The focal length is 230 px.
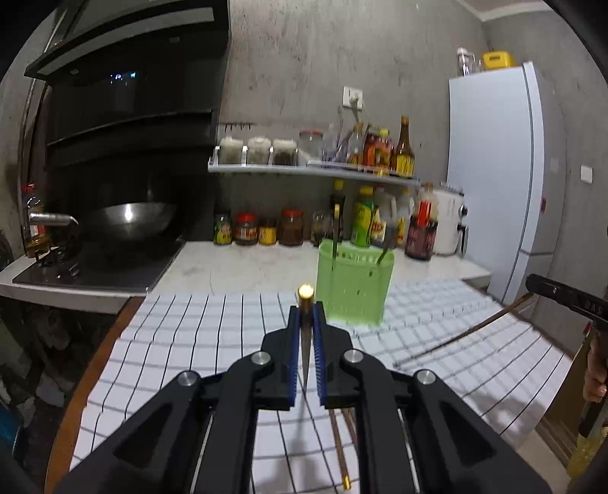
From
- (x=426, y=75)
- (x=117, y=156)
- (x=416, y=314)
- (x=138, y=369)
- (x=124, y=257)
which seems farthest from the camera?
(x=426, y=75)

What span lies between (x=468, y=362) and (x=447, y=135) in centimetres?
111.3

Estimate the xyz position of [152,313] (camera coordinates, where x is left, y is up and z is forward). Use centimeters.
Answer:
(30.4, -11.6, 39.1)

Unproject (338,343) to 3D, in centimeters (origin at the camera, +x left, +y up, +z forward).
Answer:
(-1.4, -3.5, 8.8)

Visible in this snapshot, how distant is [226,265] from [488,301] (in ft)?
2.565

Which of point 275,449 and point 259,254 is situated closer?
point 275,449

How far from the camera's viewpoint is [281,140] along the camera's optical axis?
72.2cm

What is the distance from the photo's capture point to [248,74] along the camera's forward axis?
2.202ft

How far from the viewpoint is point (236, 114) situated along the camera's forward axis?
0.727 m

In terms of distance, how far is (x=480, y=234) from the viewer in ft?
2.650

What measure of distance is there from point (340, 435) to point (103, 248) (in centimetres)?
76.0

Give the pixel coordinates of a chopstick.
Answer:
[306,300]

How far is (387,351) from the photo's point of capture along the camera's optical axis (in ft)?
1.162

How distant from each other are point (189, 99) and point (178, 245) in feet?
1.749

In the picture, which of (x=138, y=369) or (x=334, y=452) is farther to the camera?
(x=138, y=369)

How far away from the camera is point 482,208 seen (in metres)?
0.785

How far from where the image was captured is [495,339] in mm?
356

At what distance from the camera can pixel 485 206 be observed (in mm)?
769
